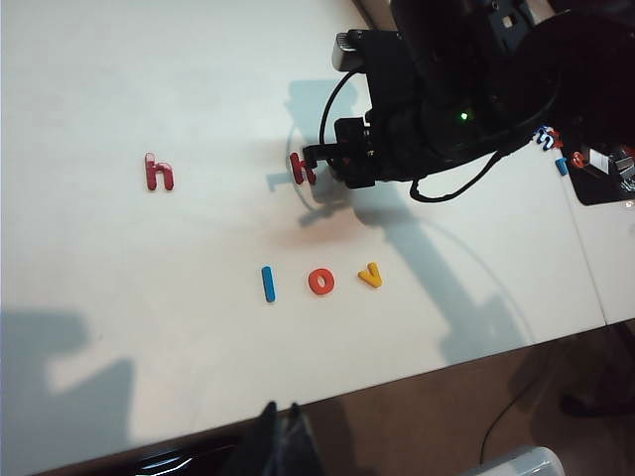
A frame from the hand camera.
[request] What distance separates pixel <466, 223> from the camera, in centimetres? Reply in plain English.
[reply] Relative to the camera, pixel <466, 223> sits at a depth of 51.9 centimetres.
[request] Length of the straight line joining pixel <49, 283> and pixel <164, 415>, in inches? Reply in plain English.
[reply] Straight-line distance, pixel <49, 283> to pixel <164, 415>: 5.1 inches.
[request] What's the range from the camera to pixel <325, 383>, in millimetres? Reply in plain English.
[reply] In this image, the depth of pixel <325, 383> is roughly 396 millimetres.
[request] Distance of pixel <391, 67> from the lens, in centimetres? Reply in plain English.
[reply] The estimated depth of pixel <391, 67> from the camera is 36.4 centimetres.
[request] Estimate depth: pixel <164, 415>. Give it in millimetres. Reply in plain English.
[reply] From the viewpoint of this photo, pixel <164, 415> is 339 millimetres away.
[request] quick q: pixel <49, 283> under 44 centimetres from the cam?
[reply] Yes.
